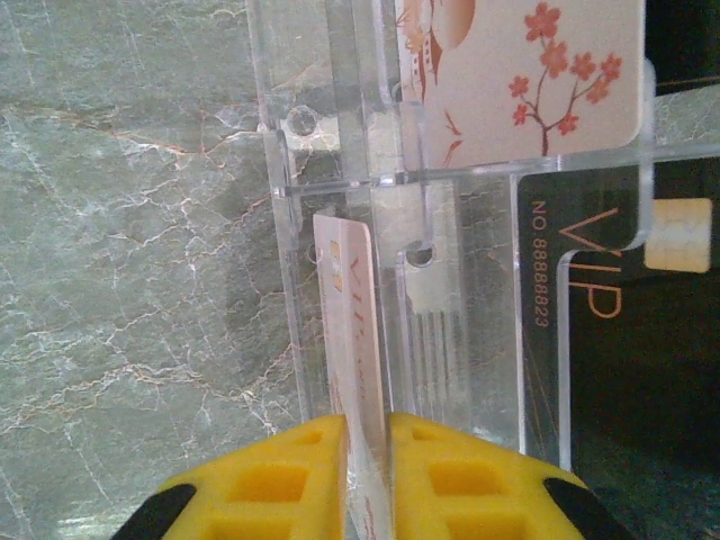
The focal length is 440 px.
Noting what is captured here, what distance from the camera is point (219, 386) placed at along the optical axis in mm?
133

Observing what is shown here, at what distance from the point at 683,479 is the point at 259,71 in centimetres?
12.8

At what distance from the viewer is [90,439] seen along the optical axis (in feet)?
0.43

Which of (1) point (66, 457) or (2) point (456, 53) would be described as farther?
(1) point (66, 457)

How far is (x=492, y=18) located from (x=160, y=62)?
0.287ft

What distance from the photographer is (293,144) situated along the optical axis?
12.3 cm

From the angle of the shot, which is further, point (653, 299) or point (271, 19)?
point (271, 19)

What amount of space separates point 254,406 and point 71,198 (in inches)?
3.11

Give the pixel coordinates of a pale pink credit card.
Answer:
(351, 326)

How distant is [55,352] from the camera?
0.13m

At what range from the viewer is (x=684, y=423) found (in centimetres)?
6.9

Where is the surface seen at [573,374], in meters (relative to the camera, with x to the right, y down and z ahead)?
(0.039, 0.020, 0.082)

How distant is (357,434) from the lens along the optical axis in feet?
0.32

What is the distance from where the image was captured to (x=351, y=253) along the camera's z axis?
0.09 m

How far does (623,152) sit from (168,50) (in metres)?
0.11

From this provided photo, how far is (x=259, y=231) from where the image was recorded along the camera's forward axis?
0.13m

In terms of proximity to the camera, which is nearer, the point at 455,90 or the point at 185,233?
the point at 455,90

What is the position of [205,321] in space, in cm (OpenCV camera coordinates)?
(-4.7, 1.6, 12.9)

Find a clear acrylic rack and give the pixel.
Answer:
(450,304)
